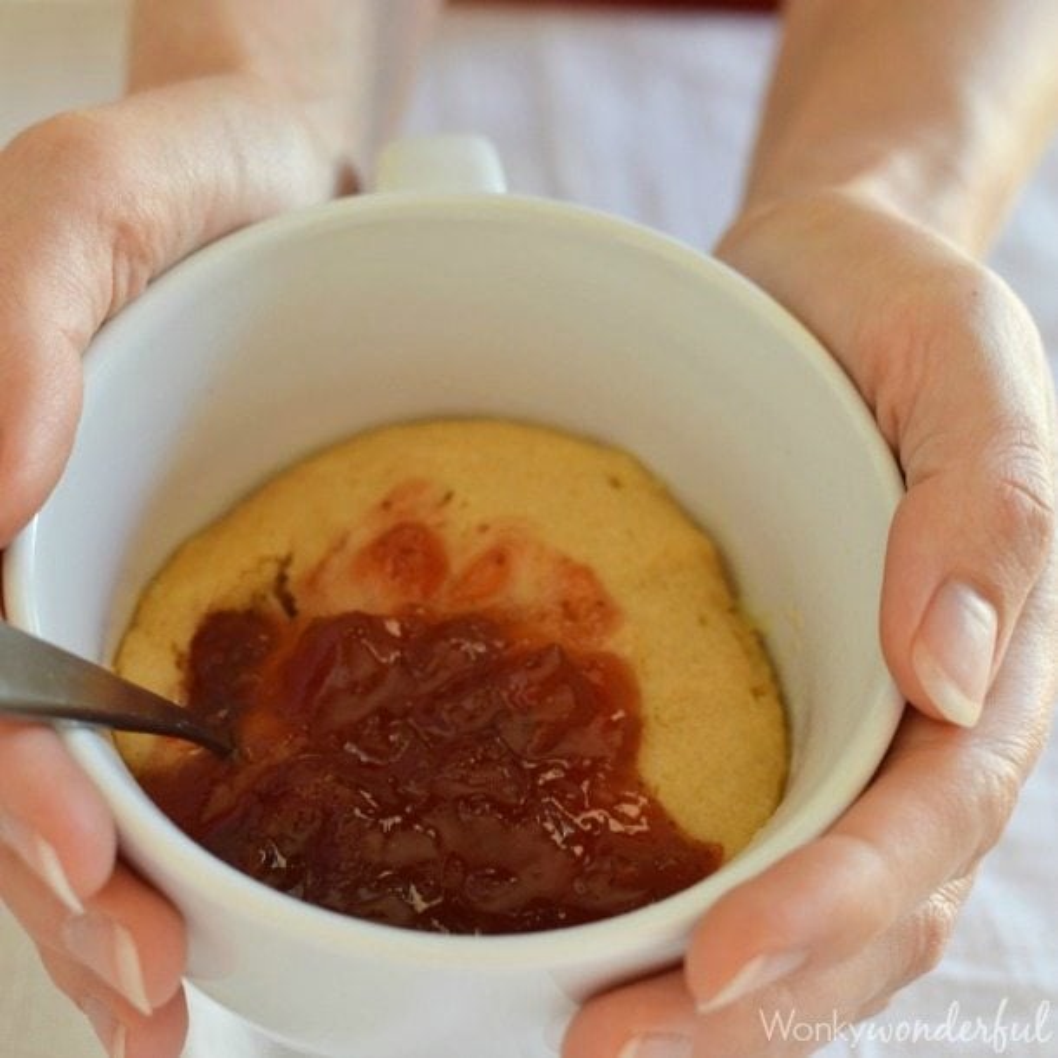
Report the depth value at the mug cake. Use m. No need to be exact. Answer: 0.28
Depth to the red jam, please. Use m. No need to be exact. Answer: 0.28
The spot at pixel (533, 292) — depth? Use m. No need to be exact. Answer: 0.30
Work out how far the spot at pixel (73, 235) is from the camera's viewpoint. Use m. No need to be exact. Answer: 0.27
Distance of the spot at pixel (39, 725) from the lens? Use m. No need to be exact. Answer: 0.24
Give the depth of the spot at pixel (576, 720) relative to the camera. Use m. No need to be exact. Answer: 0.28
